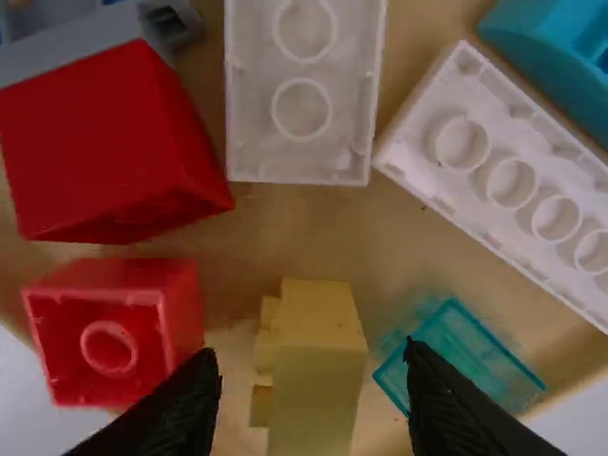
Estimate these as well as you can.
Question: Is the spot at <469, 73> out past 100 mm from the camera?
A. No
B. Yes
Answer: A

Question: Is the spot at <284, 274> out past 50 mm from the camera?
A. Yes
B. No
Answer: A

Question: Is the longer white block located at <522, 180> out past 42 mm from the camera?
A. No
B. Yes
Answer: B

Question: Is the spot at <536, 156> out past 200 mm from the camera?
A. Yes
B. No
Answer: B

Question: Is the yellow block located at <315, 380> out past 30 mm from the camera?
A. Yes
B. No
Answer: A

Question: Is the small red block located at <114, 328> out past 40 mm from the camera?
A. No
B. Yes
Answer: B

